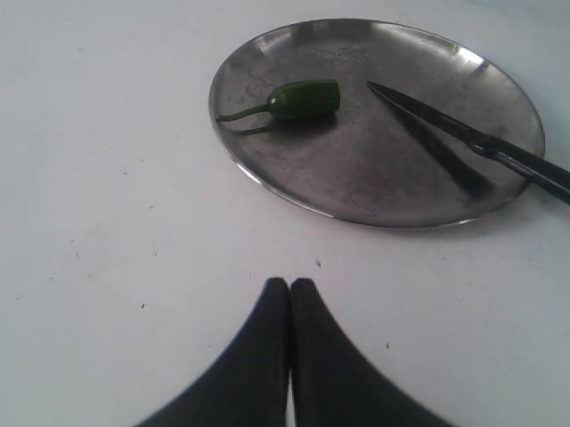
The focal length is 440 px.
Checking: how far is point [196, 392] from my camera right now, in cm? about 6.8 centimetres
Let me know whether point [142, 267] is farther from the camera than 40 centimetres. no
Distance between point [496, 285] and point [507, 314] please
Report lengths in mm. about 18 millimetres
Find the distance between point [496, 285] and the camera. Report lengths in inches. about 9.7 inches
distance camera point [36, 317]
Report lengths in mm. about 216 millimetres
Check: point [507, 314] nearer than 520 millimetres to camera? yes
